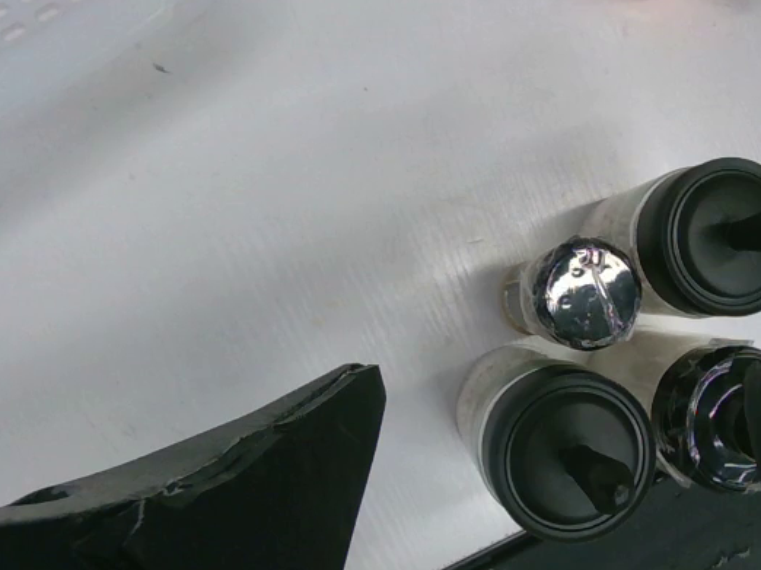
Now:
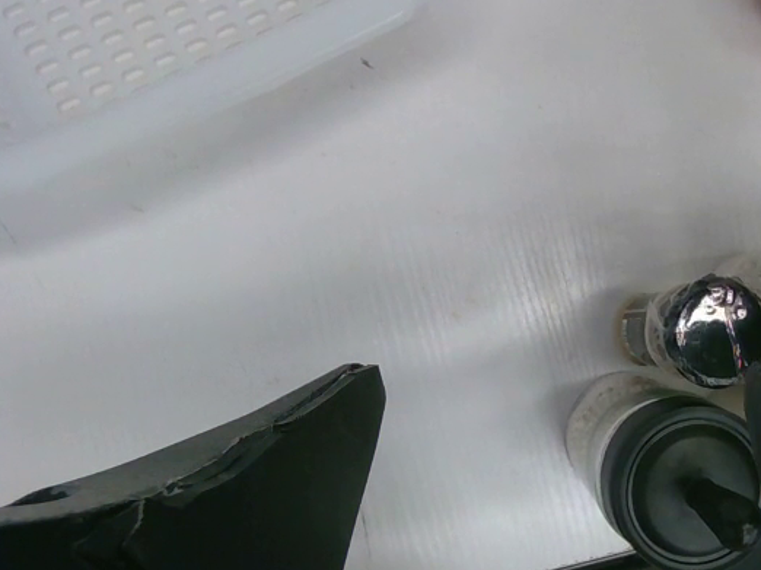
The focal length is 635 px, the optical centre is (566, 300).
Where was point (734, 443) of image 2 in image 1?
[609, 407]
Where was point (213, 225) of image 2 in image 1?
[17, 274]
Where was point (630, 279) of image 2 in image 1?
[495, 251]
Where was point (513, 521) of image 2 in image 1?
[420, 516]
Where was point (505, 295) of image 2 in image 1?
[366, 291]
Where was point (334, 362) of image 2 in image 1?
[194, 396]
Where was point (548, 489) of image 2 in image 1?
[450, 477]
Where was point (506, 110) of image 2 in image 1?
[330, 97]
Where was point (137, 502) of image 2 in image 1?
on the gripper
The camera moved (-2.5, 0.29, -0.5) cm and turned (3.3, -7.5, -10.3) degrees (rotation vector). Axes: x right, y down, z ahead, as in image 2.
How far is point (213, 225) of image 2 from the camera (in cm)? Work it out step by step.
In image 1: (17, 274)
Lens distortion: too large to triangulate
Depth ≈ 30.6 cm
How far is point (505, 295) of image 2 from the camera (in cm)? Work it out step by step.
In image 1: (366, 291)
Lens distortion: small
Without the rotation = (366, 291) rotated by (-3.3, 7.5, 10.3) degrees = (455, 300)
Parallax in x = 455 − 505 = -50 px
Pixels from centre = 455 − 566 = -111 px
Depth = (focal length × move right − pixels from centre × move ahead) ÷ parallax = (635 × (-2.5) − (-111) × (-0.5)) ÷ (-50) = (-1587.5 − 55.5) ÷ (-50) = -1643 ÷ (-50) = 32.9 cm
